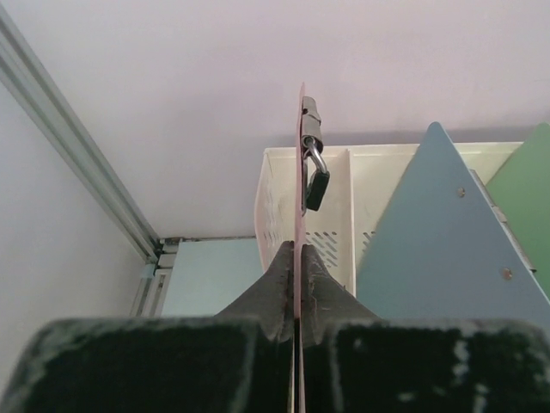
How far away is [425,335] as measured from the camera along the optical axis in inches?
1.27

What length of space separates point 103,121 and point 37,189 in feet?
0.359

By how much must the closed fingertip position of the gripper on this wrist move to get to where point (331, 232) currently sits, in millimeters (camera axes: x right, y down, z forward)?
(60, 14, 308)

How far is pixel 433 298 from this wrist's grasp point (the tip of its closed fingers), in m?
0.205

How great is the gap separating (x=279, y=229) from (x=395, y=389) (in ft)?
1.168

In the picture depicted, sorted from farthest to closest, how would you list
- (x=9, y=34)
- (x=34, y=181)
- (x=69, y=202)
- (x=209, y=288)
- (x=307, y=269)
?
1. (x=209, y=288)
2. (x=69, y=202)
3. (x=34, y=181)
4. (x=9, y=34)
5. (x=307, y=269)

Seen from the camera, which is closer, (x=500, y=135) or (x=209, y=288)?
(x=500, y=135)

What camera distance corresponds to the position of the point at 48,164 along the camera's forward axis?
1.517 ft

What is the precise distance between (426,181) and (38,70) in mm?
422

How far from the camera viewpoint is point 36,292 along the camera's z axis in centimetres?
44.0

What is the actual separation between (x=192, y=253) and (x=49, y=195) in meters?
0.235

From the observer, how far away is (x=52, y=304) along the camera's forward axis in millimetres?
464

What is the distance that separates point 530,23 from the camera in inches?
13.27

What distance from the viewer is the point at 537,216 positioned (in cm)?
28.5

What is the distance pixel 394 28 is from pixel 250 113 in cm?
18.5

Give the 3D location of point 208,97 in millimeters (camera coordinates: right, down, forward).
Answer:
(-76, -126, 435)

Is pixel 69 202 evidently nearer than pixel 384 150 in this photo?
No

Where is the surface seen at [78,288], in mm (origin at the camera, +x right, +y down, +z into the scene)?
(-258, 109, 508)

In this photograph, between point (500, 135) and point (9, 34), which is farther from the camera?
point (500, 135)

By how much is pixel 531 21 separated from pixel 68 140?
528mm

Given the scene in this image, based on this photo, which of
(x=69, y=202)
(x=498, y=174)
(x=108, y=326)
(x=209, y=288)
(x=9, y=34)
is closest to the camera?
(x=108, y=326)

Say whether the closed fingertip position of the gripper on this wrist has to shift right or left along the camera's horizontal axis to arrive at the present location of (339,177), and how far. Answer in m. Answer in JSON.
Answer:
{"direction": "right", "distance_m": 0.058}

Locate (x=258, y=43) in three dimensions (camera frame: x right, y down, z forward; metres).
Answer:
(-0.016, -0.166, 0.378)

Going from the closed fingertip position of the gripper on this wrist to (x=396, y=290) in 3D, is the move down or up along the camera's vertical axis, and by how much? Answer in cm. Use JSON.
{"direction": "down", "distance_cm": 6.8}

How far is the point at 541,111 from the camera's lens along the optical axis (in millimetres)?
411

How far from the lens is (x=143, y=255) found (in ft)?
2.180

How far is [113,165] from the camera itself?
1.762ft
